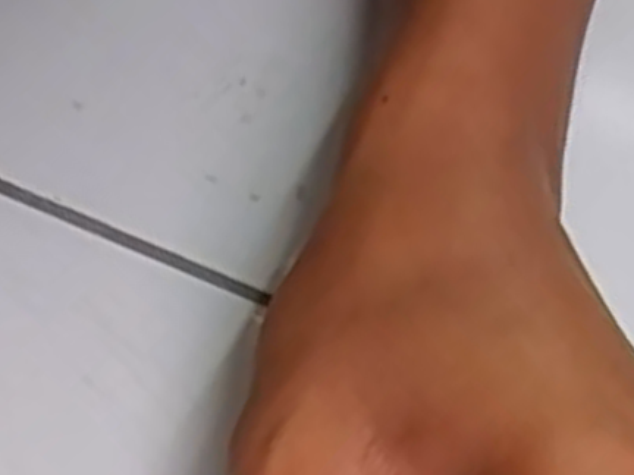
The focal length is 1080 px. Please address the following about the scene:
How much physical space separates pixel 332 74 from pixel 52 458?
0.413 feet

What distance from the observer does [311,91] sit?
30.4 cm

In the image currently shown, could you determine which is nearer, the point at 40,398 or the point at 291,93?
the point at 40,398

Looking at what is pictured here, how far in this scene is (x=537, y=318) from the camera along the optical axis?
0.19m

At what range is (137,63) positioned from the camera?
1.047 feet

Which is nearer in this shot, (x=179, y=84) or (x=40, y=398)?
(x=40, y=398)

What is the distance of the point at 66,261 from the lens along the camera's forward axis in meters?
0.29

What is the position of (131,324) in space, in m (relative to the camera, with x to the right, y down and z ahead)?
(-0.046, 0.022, 0.276)

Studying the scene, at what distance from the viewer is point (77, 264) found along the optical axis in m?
0.28

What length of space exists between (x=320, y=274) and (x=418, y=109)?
0.04 metres

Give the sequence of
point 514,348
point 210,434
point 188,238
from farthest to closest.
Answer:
point 188,238 > point 210,434 > point 514,348

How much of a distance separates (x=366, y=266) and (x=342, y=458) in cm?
3.6

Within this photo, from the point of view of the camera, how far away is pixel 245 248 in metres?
0.28

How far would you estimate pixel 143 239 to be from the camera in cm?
28.8

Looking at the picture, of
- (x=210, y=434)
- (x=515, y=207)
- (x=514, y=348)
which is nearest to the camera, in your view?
(x=514, y=348)

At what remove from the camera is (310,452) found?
19.4cm

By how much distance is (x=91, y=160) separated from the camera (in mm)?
302

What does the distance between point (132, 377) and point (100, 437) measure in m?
0.02

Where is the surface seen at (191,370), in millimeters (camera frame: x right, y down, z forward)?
(-30, 32, 268)

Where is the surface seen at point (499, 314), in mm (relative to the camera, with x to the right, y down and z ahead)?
(33, 14, 191)

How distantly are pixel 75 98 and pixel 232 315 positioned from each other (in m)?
0.08

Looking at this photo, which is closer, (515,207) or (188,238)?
(515,207)

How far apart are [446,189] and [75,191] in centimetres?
12.3
